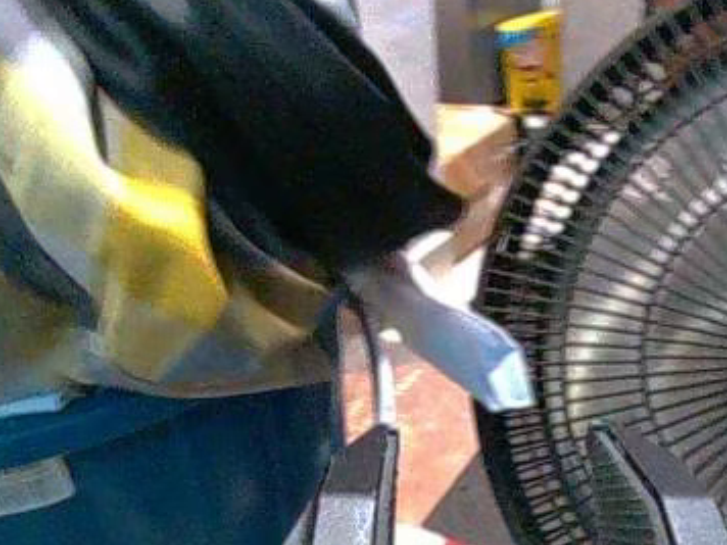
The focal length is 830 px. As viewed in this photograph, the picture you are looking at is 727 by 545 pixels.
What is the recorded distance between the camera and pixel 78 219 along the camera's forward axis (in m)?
0.227

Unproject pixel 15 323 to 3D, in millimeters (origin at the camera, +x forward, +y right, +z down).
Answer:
(254, -104, 16)

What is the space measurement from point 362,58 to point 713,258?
17.8 centimetres

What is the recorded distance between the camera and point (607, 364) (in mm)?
385

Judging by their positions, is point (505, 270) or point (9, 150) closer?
point (9, 150)

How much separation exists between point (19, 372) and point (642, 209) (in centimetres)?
26.8

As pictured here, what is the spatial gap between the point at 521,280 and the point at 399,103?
13.4 cm

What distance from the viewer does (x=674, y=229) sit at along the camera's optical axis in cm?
36.9

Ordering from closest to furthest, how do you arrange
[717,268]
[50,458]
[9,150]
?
[9,150]
[50,458]
[717,268]

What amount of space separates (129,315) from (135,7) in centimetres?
8.7

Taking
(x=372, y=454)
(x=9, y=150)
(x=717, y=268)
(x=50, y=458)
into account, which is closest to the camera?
(x=372, y=454)

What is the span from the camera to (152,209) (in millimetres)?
232

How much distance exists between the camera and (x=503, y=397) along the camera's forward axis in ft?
1.308

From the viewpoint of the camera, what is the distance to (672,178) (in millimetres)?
372

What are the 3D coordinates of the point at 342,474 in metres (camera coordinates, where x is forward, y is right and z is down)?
(0.090, -0.002, 0.022)

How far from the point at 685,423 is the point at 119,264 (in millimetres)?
256

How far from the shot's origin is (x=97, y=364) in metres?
0.263

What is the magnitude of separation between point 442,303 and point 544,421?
8.2 centimetres

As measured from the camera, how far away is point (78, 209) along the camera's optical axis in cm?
22.6

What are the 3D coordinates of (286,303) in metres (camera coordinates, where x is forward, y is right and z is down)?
(0.272, -0.025, 0.010)

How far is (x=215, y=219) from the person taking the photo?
9.93 inches

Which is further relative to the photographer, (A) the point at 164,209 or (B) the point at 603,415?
(B) the point at 603,415

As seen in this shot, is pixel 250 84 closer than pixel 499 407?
Yes
